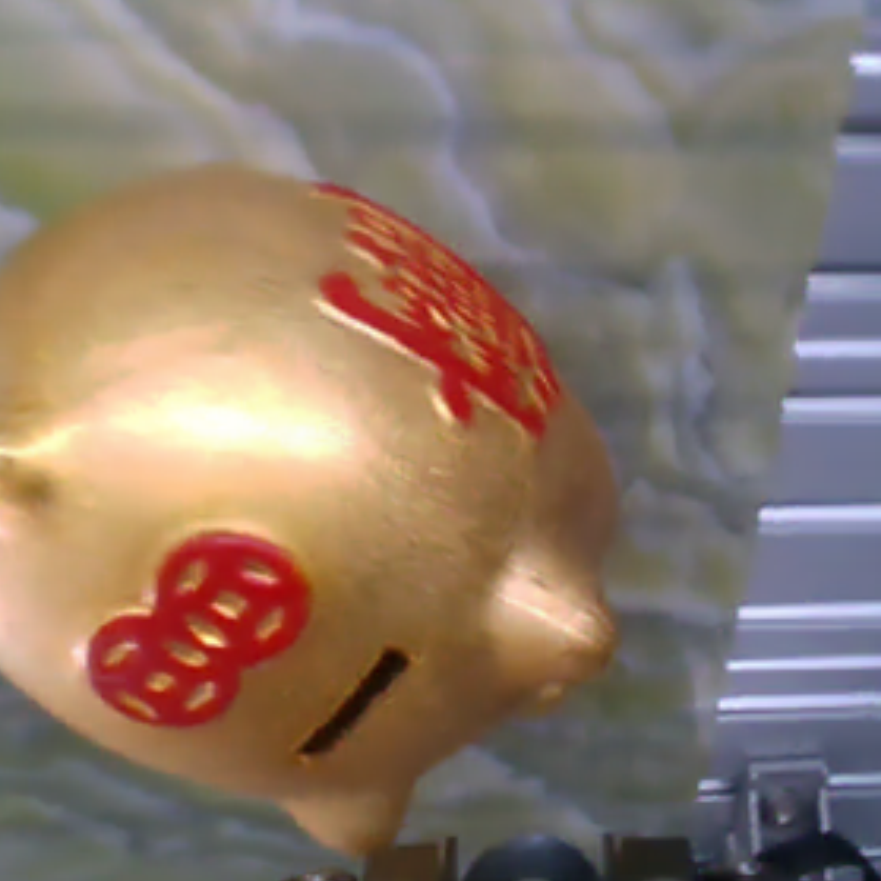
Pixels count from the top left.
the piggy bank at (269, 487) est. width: 5.0 inches
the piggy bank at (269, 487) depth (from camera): 10.2 inches
